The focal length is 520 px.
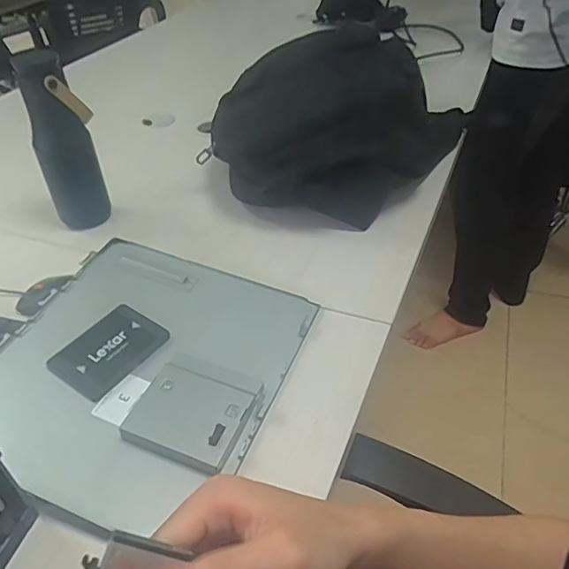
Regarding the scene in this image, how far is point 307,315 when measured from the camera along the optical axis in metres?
0.555

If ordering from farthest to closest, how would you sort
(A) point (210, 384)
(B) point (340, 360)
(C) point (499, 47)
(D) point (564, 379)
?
(D) point (564, 379)
(C) point (499, 47)
(B) point (340, 360)
(A) point (210, 384)

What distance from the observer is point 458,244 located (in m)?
1.639

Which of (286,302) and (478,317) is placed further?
(478,317)

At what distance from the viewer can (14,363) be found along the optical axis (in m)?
0.496

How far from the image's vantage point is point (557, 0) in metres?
1.053

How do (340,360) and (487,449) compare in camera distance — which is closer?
(340,360)

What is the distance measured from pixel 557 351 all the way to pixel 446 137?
3.149 feet

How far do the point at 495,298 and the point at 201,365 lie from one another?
1401mm

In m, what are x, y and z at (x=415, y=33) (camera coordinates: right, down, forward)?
(0.337, -0.646, 1.347)

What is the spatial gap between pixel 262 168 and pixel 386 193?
0.168 metres

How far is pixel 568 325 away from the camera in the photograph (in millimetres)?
1609

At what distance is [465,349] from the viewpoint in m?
1.553

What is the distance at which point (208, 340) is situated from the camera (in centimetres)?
52.6

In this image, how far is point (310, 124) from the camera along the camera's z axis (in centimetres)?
63.2

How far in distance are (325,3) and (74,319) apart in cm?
124.7

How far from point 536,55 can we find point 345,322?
90.9 cm

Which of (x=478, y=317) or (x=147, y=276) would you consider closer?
(x=147, y=276)

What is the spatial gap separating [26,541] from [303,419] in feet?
0.778

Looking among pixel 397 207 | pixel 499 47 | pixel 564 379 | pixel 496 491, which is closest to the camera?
pixel 397 207

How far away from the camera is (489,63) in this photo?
1.154 metres

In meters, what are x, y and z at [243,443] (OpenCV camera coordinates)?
(-0.035, 0.135, 0.448)

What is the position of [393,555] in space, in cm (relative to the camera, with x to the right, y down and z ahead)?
(6.6, 16.3, 31.6)
